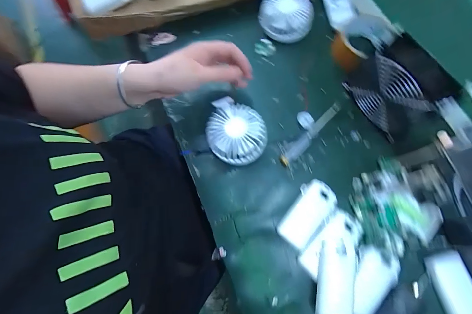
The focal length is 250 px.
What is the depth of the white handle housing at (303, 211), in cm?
35.7
